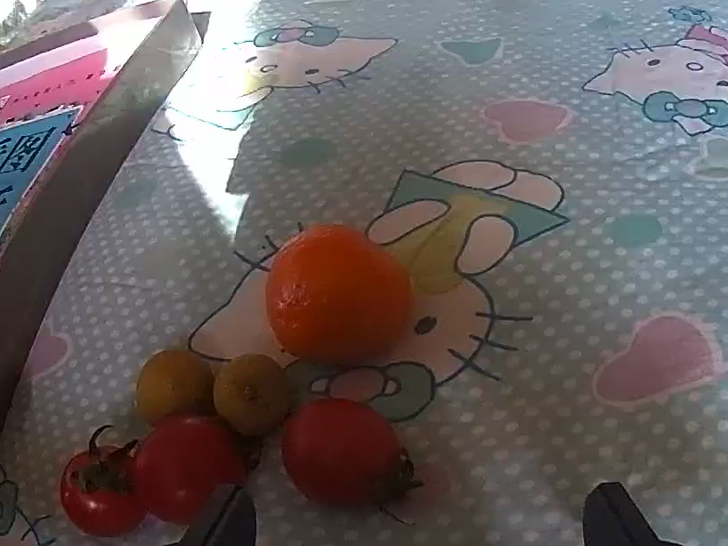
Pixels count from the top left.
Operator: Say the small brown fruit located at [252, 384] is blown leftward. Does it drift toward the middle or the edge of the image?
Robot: the edge
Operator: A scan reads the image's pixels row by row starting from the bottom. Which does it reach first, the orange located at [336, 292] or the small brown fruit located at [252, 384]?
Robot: the small brown fruit
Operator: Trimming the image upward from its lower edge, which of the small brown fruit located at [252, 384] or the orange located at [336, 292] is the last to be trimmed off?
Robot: the orange
